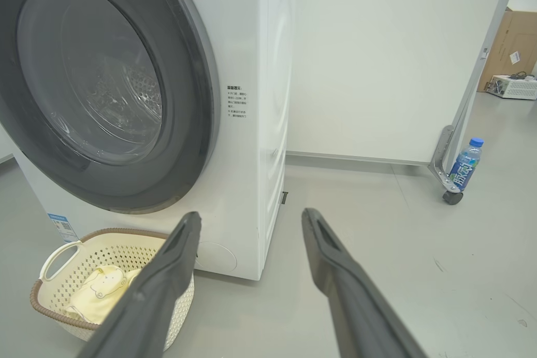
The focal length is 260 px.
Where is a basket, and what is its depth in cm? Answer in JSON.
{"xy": [122, 248], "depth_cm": 60.9}
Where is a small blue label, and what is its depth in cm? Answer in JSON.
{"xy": [60, 222], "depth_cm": 66.5}
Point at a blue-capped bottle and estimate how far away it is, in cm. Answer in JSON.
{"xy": [468, 158], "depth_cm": 88.8}
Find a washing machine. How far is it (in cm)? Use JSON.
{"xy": [134, 85], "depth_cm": 46.4}
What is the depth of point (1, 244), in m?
0.753
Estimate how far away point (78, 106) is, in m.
0.508
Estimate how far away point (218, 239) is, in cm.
54.9
